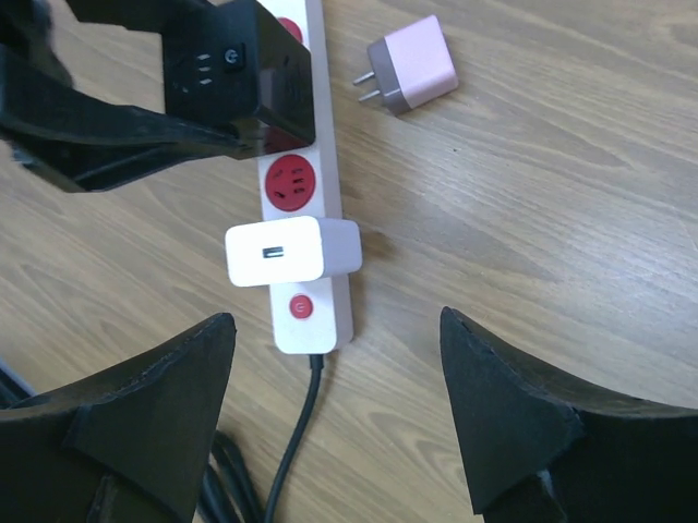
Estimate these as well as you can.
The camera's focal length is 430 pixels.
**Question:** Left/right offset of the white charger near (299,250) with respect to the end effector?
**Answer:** 1.9 centimeters to the left

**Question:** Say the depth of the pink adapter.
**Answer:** 24.9 centimeters

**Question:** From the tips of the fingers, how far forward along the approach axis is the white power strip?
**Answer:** 7.2 centimeters

